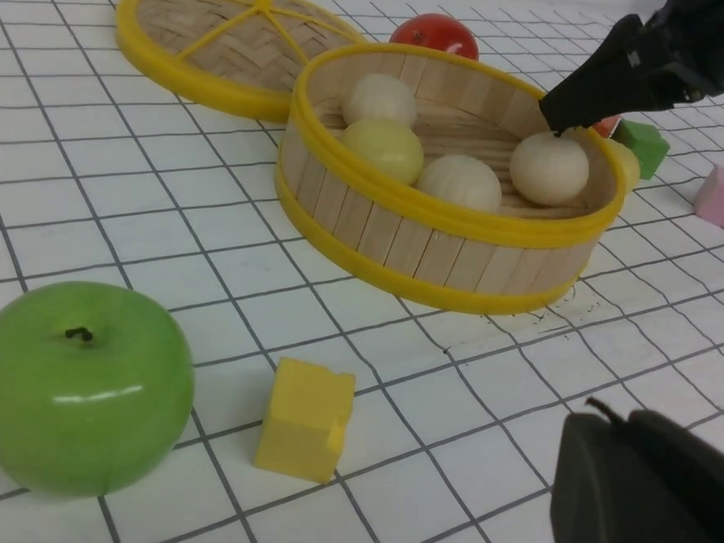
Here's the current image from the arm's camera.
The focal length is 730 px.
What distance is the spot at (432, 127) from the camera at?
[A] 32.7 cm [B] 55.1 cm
B
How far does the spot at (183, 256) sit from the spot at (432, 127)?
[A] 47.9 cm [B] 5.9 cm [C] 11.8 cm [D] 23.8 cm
D
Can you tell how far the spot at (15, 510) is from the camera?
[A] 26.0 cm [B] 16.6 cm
A
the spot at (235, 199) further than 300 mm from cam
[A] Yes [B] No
A
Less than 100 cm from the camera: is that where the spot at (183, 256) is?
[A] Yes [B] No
A
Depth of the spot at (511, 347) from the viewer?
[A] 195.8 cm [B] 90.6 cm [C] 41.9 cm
C
